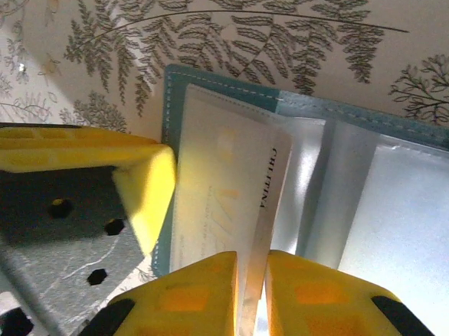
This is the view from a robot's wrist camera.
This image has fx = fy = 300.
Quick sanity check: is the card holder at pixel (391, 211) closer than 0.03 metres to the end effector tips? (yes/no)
No
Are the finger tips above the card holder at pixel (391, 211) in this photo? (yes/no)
No
